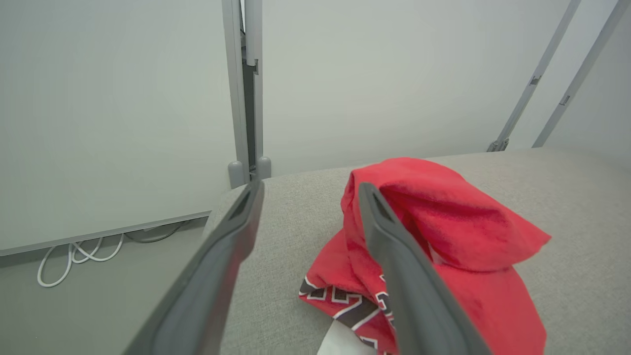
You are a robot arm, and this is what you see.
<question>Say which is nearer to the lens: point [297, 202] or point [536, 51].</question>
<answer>point [297, 202]</answer>
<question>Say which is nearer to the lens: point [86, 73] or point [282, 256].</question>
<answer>point [282, 256]</answer>
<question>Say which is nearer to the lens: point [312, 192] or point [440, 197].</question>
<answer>point [440, 197]</answer>
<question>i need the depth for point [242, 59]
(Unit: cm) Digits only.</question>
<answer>52.2</answer>
